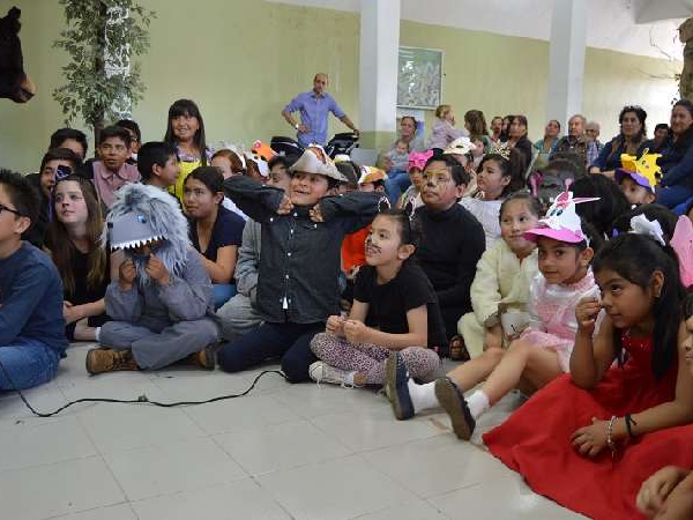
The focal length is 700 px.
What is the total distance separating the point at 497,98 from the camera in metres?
11.5

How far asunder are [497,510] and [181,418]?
47.6 inches

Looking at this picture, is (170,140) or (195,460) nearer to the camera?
(195,460)

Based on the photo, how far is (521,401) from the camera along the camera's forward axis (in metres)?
2.78

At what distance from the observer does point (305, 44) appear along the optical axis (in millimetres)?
9530

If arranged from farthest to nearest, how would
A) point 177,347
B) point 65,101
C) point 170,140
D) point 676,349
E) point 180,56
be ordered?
point 180,56 > point 65,101 > point 170,140 > point 177,347 > point 676,349

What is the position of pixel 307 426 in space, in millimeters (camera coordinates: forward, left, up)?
(2509, 139, -601)

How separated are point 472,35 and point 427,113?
151 cm

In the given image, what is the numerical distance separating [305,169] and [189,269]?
0.70 metres

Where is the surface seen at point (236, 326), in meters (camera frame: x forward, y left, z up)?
(3.38, 0.53, -0.32)

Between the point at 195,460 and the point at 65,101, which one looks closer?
the point at 195,460

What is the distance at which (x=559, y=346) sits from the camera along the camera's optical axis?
254cm

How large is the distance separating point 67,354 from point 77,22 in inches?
158

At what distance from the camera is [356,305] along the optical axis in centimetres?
299

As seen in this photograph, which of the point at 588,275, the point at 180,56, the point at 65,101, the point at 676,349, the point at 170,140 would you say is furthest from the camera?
the point at 180,56

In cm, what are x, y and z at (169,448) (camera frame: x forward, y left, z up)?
(231, 59, -62)

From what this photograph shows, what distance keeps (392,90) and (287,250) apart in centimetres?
557

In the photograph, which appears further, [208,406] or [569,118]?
[569,118]

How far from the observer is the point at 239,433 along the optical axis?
7.99 feet

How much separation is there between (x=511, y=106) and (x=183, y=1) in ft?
18.8

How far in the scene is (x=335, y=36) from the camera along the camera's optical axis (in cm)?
974

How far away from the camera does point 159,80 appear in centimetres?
846

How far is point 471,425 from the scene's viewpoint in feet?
7.75
